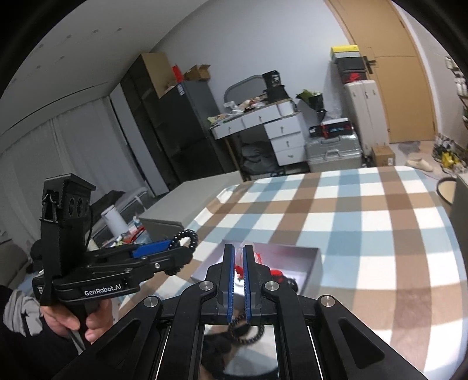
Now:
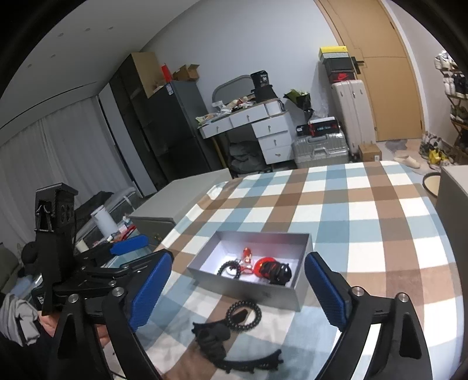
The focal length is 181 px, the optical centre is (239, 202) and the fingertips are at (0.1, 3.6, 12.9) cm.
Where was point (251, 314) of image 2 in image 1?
[253, 329]
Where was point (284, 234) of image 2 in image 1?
[292, 247]
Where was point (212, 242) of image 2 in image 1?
[219, 249]
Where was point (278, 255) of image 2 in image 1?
[286, 268]
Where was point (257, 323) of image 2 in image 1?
[259, 338]
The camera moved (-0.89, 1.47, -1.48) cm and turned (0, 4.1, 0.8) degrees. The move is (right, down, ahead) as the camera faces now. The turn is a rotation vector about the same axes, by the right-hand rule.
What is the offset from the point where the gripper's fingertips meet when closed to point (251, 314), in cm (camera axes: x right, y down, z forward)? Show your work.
In image 1: (253, 329)
Lens distortion: too large to triangulate
Estimated depth ≈ 22.7 cm
Right of the camera ≈ 1.8 cm
Down from the camera ≈ 16.3 cm
From the fingertips = (right, down, depth) − fingertips = (1.8, 16.3, 22.7) − (0.1, 3.6, 12.9) = (1.7, 12.7, 9.8) cm
Between the fingers? no
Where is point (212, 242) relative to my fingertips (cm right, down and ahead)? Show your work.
In image 1: (219, 249)
Lens distortion: small
With the camera's turn undone = (219, 249) rotated by (0, -4.1, -0.8) degrees = (206, 250)
Disparity in y = 250 − 242 = 8 px, too small to triangulate
Estimated depth ≈ 33.1 cm
Right of the camera = (x − centre x) × depth / focal length = (212 − 239) × 33.1 / 181 = -4.9 cm
Down from the camera = (y − centre y) × depth / focal length = (242 − 202) × 33.1 / 181 = 7.3 cm
From the fingertips = (right, down, depth) − fingertips = (-4.9, 7.3, 33.1) − (0.1, 3.6, 12.9) = (-5.0, 3.7, 20.2) cm
Between the fingers? no
